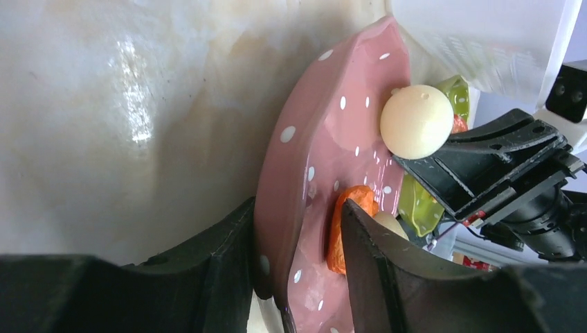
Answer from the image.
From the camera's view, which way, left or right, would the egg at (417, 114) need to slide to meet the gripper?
left
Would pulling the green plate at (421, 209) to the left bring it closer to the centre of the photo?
yes
